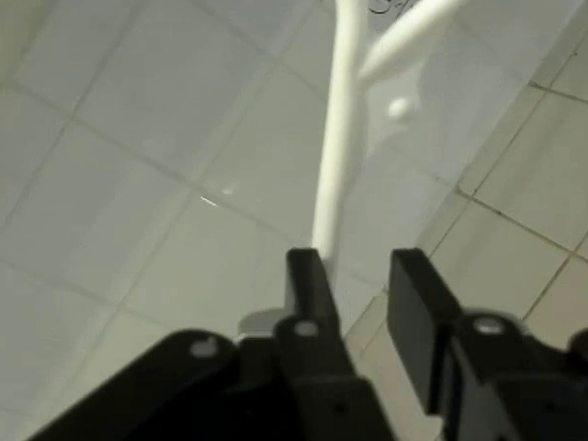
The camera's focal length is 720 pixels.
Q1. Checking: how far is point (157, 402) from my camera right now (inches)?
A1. 4.0 inches

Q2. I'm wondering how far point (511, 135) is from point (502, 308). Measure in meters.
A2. 0.156 meters

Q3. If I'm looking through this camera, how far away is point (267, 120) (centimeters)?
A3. 53.1 centimeters

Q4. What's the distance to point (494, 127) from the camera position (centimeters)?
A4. 65.2 centimeters

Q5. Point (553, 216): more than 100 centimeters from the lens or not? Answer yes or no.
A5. no

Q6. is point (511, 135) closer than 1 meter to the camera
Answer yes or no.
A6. yes

